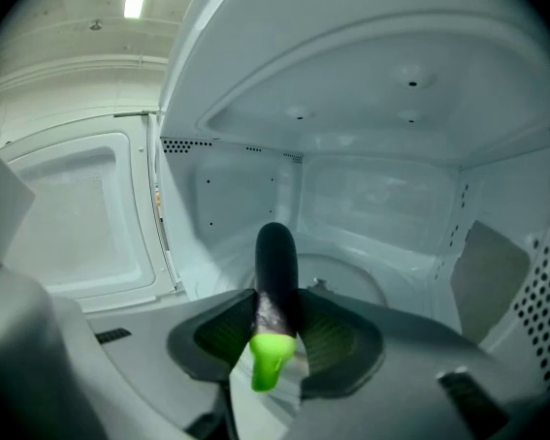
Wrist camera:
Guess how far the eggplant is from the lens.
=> It's 11.6 cm away.
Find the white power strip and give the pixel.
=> I don't see a white power strip.
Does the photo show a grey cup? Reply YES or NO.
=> NO
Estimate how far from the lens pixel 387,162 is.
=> About 19.8 cm.
